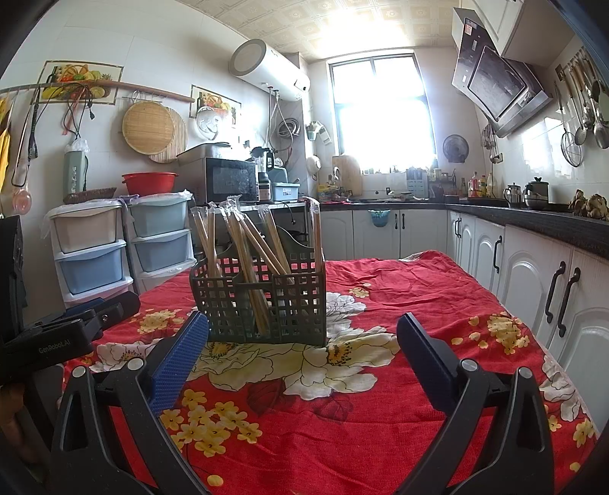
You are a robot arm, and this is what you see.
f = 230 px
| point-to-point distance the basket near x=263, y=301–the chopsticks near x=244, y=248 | 0.08 m |
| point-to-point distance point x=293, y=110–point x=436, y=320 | 2.49 m |
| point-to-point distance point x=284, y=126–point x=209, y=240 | 2.21 m |
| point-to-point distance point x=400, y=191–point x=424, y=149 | 0.56 m |
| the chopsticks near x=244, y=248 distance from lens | 0.31 m |
